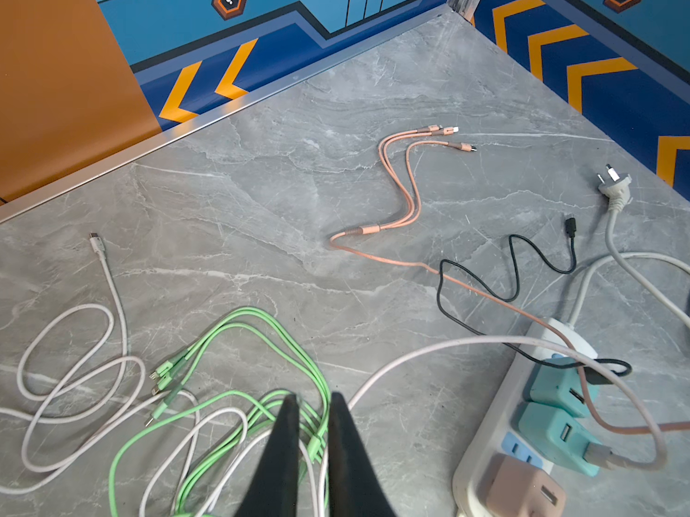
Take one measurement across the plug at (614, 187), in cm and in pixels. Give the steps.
True size ≈ 4.9 cm
Edges: (614, 169), (614, 210)
Apparent size = 210 - 169 = 41 px
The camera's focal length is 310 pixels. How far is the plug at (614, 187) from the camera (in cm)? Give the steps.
Distance from the camera = focal length · true size / apparent size = 310 · 4.9 / 41 = 37.0 cm
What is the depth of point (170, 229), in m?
0.361
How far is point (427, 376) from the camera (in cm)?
31.4
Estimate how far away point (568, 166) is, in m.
0.434
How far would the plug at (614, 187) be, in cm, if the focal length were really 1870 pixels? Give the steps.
Distance from the camera = focal length · true size / apparent size = 1870 · 4.9 / 41 = 223.5 cm
